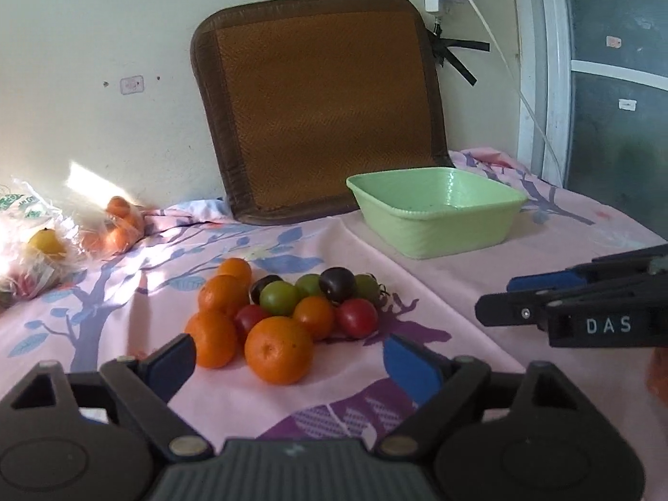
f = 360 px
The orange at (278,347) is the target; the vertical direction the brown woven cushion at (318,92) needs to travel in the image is down.
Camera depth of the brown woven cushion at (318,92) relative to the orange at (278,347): farther.
